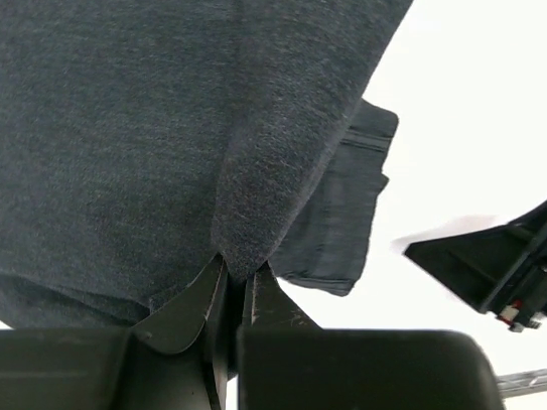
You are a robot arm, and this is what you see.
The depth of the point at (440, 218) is 0.411 m.
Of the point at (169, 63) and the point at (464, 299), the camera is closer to the point at (169, 63).
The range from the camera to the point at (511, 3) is 0.375 m.
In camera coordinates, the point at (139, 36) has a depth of 0.195 m.
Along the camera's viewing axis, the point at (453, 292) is 0.296 m out.
